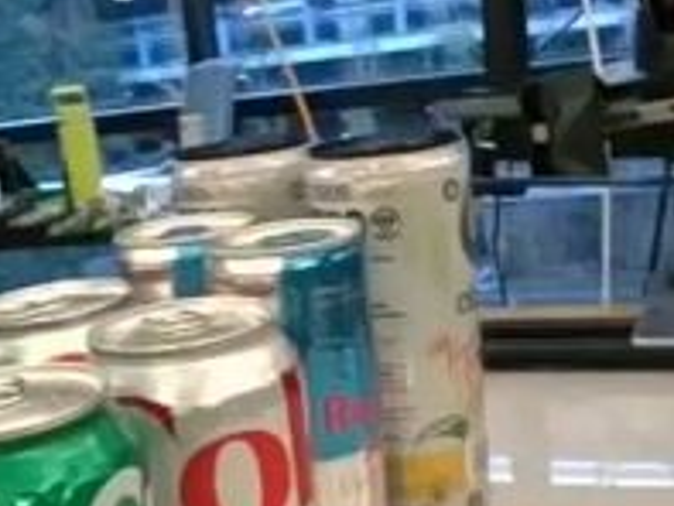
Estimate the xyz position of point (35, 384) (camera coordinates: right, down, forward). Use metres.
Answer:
(-0.071, 0.031, 0.257)

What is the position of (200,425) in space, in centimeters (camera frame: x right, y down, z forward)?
(-3.5, 4.4, 27.6)

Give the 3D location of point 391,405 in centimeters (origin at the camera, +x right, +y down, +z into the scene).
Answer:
(1.8, 5.2, 37.2)

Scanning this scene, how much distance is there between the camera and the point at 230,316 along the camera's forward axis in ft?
0.993

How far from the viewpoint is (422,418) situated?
376mm

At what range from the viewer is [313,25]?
3.429 metres

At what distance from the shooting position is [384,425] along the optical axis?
373 mm

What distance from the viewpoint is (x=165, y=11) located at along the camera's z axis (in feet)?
11.247

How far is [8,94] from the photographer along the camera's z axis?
3.545 metres

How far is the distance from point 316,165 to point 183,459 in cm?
13.2

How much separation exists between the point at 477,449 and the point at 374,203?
0.099m

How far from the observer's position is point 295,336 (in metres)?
0.331

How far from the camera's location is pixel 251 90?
11.056 ft

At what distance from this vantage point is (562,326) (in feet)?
2.664
